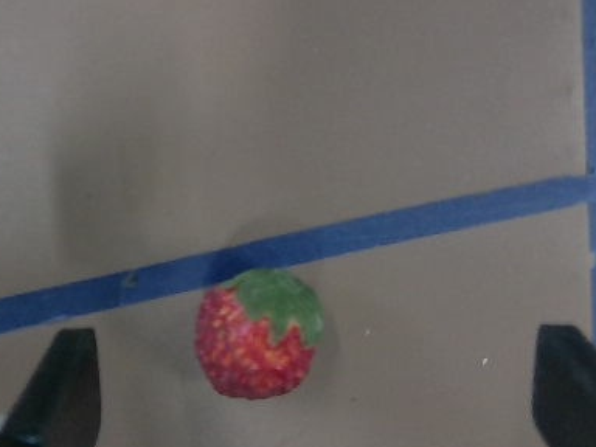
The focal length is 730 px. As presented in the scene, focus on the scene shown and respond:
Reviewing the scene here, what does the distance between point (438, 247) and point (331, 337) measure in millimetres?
40

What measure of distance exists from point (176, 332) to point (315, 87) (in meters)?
0.077

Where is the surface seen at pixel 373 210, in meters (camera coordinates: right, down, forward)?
(0.021, -0.004, 0.202)

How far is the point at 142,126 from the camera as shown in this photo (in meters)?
0.181

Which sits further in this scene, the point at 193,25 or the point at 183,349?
the point at 183,349

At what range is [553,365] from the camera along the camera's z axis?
140 mm

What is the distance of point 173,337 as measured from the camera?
0.657 feet

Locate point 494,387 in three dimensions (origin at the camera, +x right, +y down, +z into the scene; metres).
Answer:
(0.060, 0.050, 0.229)

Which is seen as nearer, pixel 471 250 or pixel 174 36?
pixel 174 36

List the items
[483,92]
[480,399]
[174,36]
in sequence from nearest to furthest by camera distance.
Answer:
[174,36], [483,92], [480,399]

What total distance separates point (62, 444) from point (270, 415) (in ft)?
0.327

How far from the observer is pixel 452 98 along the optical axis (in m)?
0.198

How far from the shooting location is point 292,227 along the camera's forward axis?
0.651ft

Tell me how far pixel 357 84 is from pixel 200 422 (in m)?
0.105

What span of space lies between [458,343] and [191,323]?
0.080m

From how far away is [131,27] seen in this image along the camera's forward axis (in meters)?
0.173

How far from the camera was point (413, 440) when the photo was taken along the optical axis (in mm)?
228

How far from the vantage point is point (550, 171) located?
0.692ft

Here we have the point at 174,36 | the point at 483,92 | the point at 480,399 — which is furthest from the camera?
the point at 480,399

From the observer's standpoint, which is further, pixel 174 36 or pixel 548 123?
pixel 548 123

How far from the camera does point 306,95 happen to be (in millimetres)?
188

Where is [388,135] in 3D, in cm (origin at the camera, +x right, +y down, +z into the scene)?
(2.5, -2.4, 19.7)

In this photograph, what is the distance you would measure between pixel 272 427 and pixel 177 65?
0.108 m
